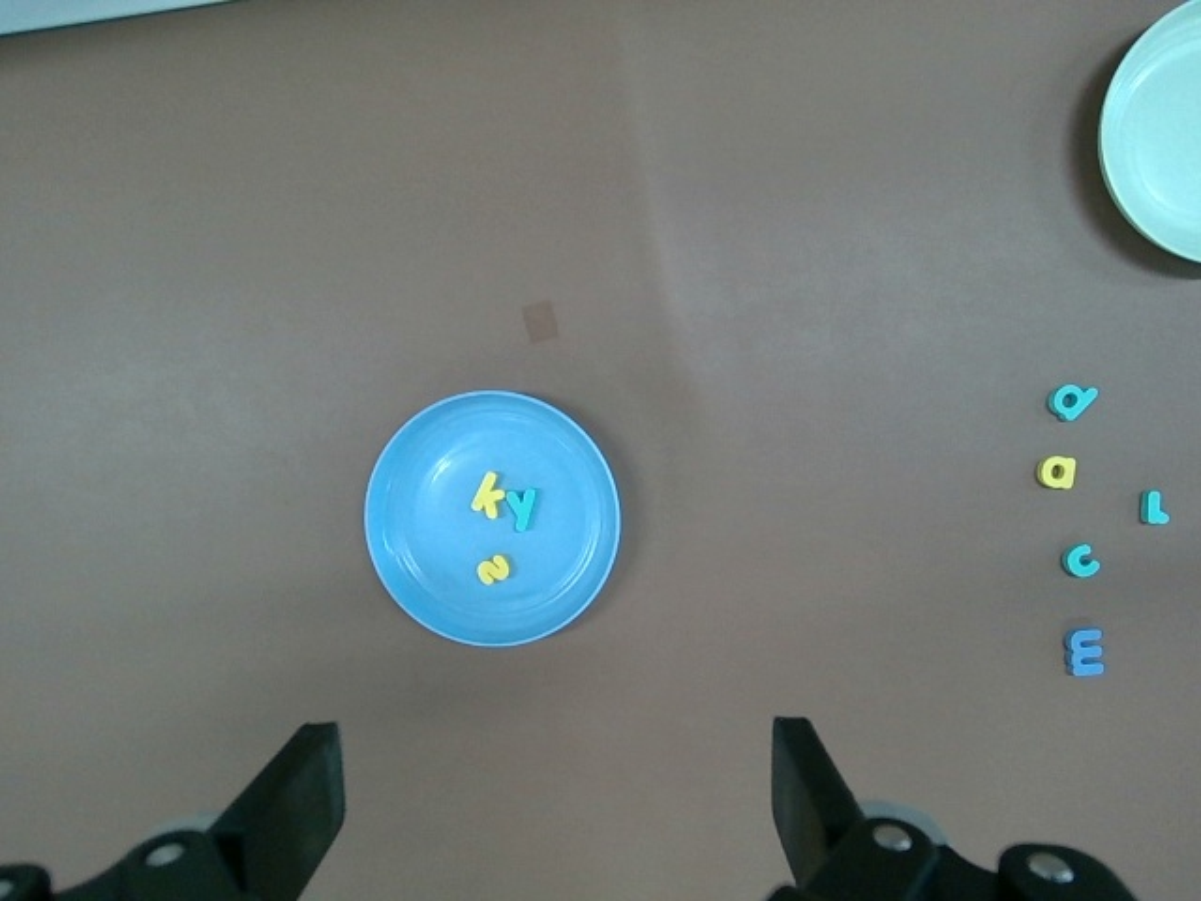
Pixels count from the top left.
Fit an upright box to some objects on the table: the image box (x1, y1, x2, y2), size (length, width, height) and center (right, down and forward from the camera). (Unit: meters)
1. blue plate: [364, 390, 621, 646], [0.194, 0.192, 0.021], [-0.084, 0.054, 0.572] m

